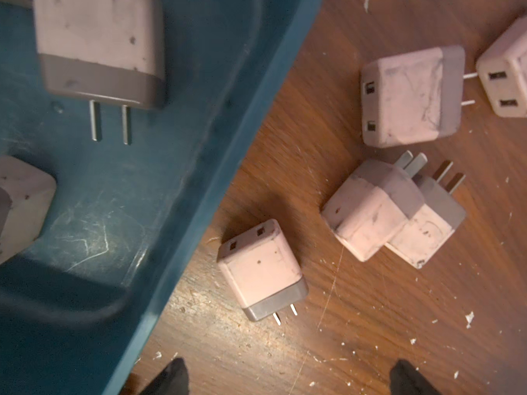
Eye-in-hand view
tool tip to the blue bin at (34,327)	16 cm.
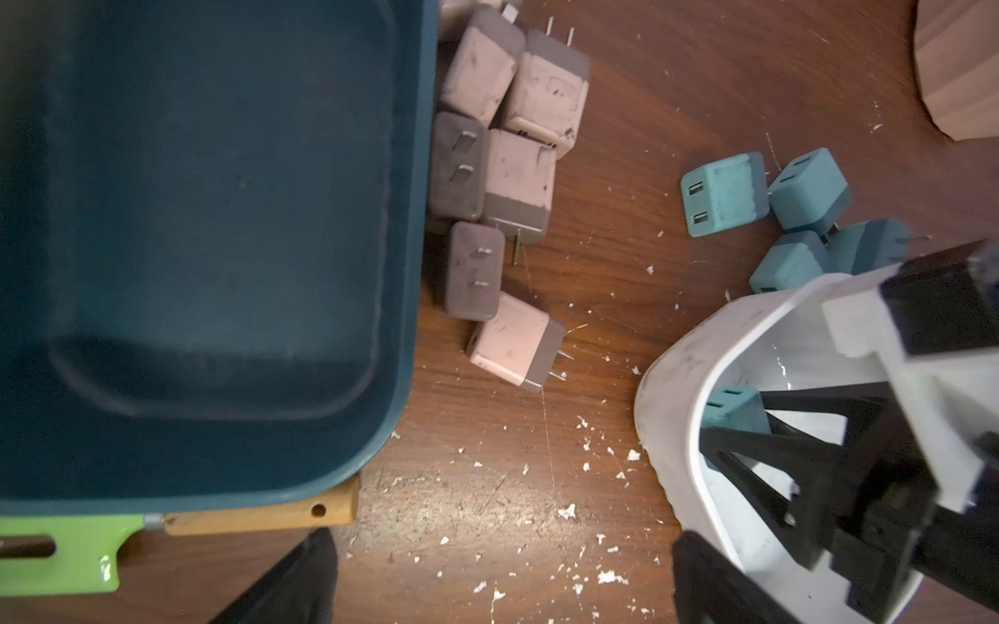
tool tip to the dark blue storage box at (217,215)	18 cm.
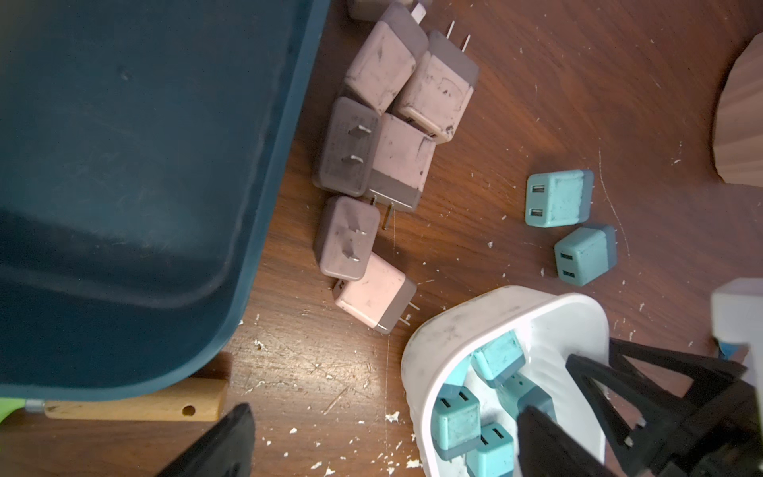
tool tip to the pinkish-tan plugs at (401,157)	12 cm.
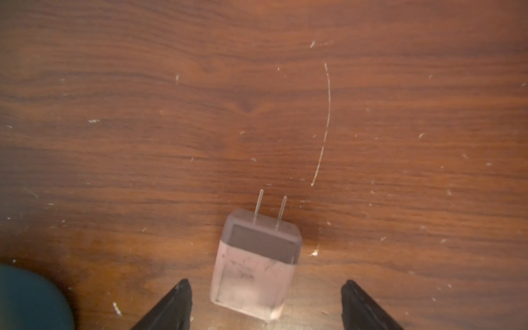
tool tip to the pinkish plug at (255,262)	1 cm.
